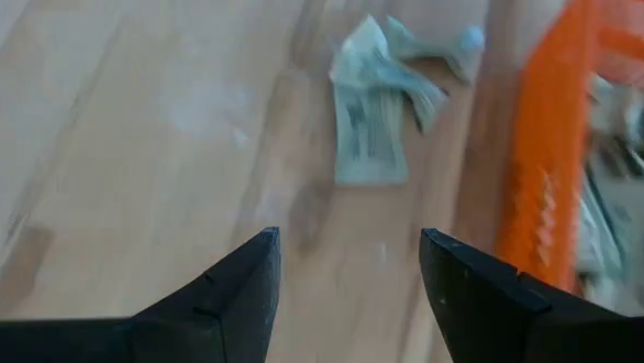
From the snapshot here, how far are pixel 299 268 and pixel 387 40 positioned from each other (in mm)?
129

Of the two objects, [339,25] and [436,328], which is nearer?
[436,328]

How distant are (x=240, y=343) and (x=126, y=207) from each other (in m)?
0.112

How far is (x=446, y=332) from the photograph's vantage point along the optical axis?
0.295 feet

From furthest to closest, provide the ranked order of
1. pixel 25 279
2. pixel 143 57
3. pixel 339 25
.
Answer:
1. pixel 339 25
2. pixel 143 57
3. pixel 25 279

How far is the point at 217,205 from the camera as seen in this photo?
6.31 inches

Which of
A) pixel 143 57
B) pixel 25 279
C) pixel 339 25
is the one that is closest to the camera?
pixel 25 279

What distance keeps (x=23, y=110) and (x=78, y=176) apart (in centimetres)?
4.1

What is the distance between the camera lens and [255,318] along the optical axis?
0.078 metres

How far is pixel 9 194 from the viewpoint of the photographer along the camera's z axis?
14.8 centimetres

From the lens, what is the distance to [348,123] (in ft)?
0.580

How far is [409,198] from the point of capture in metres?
0.175

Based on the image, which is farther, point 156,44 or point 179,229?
point 156,44

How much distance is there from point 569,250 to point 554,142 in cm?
4.8

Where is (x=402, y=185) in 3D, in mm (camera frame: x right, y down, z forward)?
(40, 2, 176)

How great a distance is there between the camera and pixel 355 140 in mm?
175

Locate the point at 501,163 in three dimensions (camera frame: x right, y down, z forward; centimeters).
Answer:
(9.4, -0.9, 18.8)

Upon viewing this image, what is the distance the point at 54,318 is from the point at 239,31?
154 millimetres

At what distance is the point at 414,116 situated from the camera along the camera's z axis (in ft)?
0.618

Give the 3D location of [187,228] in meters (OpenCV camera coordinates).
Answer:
(-0.059, 0.020, 0.156)

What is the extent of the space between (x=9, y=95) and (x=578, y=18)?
257 millimetres

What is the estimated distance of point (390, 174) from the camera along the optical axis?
176mm
